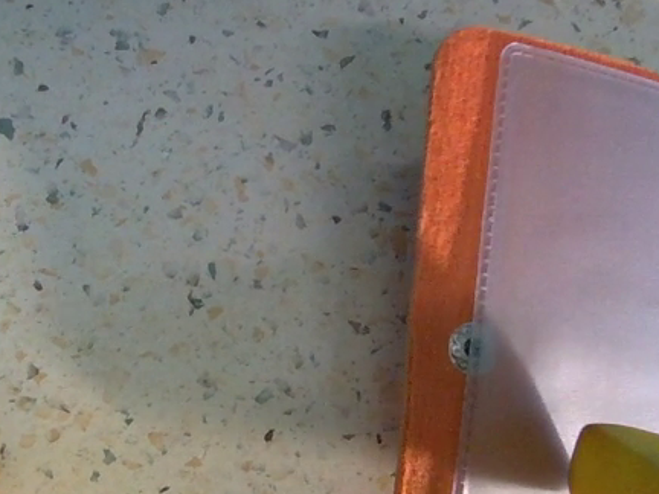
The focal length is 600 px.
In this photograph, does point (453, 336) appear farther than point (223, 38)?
No

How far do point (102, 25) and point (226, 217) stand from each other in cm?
4.4

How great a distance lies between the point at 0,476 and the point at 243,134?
0.245 feet

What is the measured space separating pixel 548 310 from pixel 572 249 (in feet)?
0.04

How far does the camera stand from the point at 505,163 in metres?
0.10

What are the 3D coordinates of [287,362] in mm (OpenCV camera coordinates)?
(-8, 21, 110)

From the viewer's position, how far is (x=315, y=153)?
0.381ft

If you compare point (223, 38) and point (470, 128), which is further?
point (223, 38)

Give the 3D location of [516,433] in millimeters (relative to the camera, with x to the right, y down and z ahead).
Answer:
(29, 29, 95)

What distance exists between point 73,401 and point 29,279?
0.076ft

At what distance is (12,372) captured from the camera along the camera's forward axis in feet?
0.32

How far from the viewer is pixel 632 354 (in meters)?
0.10

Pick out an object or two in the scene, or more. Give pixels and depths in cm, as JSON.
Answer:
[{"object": "card holder", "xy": [588, 269], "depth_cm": 10.1}, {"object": "small round snap", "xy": [469, 346], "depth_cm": 9.2}]

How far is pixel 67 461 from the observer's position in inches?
3.90

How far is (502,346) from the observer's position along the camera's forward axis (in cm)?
9.4

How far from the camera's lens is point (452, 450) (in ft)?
0.30

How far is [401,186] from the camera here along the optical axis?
120 mm
